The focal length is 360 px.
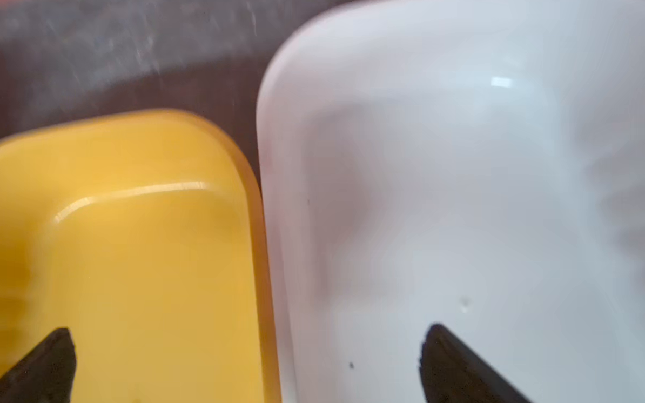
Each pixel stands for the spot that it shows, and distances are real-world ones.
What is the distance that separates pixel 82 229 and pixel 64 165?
0.153 ft

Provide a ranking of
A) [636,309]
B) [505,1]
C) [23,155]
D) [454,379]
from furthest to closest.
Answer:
[636,309] → [505,1] → [23,155] → [454,379]

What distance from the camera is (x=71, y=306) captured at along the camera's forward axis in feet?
0.636

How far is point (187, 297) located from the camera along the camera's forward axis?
19.6 cm

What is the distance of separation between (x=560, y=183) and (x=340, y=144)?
0.358ft

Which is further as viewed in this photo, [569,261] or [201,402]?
[569,261]

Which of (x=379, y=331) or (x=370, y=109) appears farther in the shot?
(x=370, y=109)

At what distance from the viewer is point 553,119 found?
222mm

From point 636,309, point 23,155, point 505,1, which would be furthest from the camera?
point 636,309

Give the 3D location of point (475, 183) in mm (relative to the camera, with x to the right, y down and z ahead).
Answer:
(77, -11, 214)

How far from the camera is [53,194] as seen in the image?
7.40 inches

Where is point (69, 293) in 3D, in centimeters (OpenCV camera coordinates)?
(-14.7, 5.1, 19.5)

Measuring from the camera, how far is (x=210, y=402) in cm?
18.6

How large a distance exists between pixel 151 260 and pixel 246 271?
56 mm

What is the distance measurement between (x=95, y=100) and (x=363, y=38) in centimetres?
18.3

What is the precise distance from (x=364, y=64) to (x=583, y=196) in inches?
4.80

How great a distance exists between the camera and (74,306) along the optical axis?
194 millimetres

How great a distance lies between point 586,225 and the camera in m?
0.210

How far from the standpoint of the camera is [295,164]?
0.707 ft

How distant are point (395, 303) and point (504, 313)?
0.048 metres

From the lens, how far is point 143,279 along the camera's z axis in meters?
0.197

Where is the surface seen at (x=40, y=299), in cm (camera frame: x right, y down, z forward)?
(-16.5, 5.5, 19.4)

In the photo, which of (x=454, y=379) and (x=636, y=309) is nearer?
(x=454, y=379)
